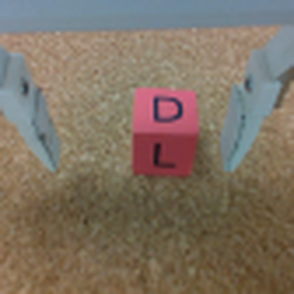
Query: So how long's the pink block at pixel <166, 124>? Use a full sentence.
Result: The estimate for the length of the pink block at pixel <166, 124> is 1.8 inches.
